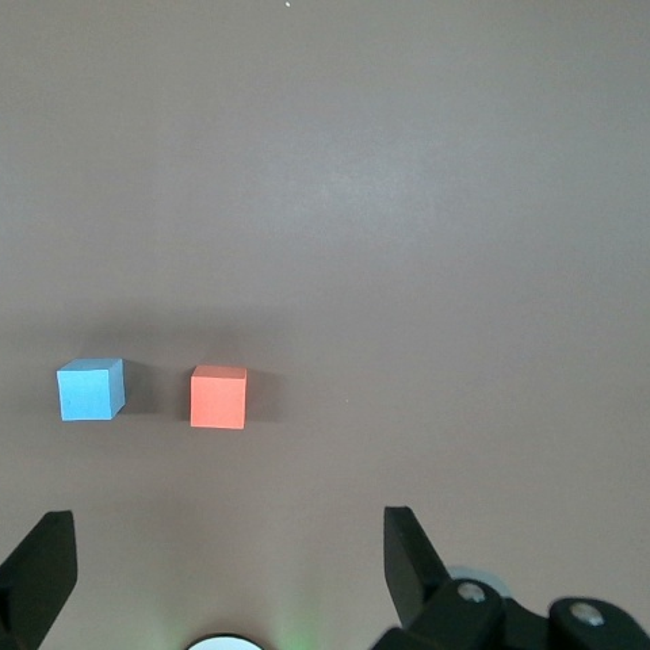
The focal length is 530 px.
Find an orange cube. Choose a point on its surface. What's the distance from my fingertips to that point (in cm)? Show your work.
Where the fingertips would meet: at (230, 518), depth: about 16.4 cm
Orange cube: at (217, 392), depth: about 59.6 cm
Forward = object depth - fingertip depth = 59.6 - 16.4 = 43.2 cm
Right of the fingertips: about -4.3 cm
Down from the fingertips: about 1.4 cm
Total distance = sqrt(forward^2 + right^2 + down^2) = sqrt(43.2^2 + (-4.3)^2 + 1.4^2) = 43.4 cm
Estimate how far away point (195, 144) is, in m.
0.609
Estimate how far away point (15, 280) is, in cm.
63.6
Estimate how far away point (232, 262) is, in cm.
63.1
